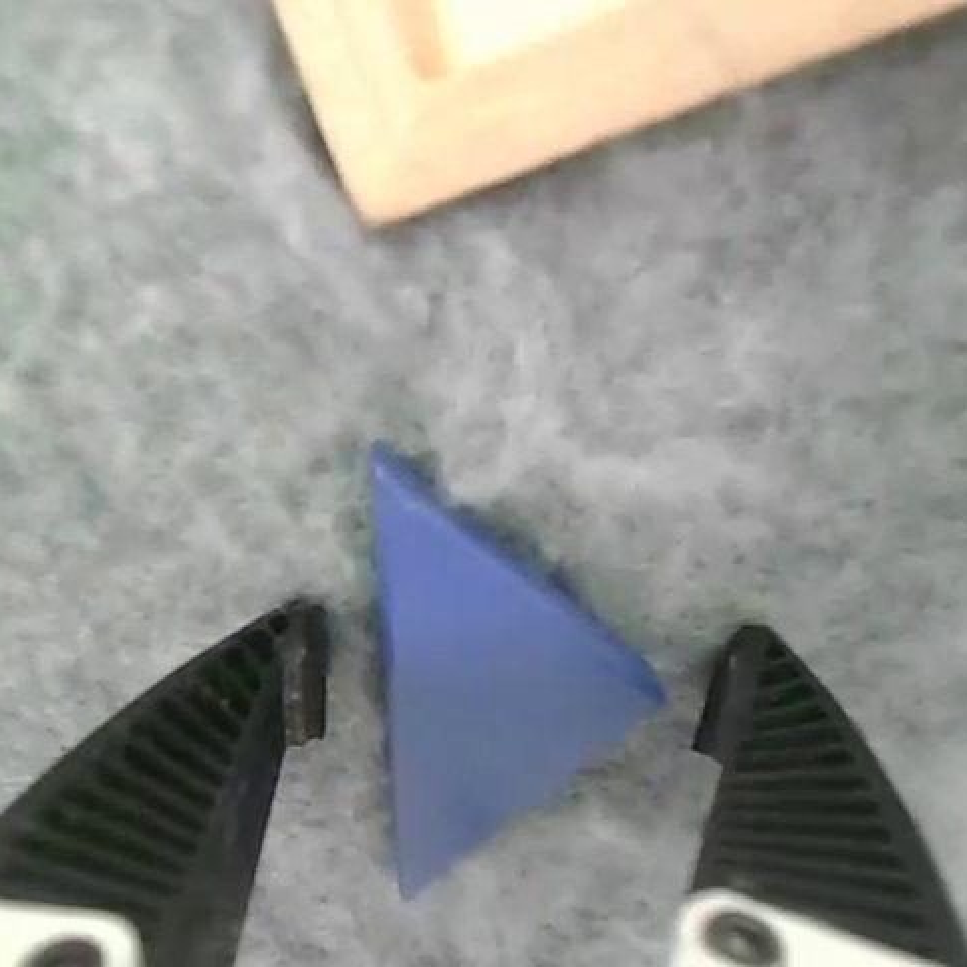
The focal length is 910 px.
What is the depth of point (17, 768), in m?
0.127
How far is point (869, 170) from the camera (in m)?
0.088
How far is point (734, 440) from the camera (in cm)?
10.2
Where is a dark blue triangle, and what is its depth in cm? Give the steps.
Location: (498, 675)
Endpoints: (382, 669), (635, 649)
Span in the image = sqrt((635 - 382)**2 + (669 - 649)**2) = 254 px
True span ~ 3.0 cm
Depth = focal length * true span / span in the image = 910 * 3.0 / 254 = 10.7 cm
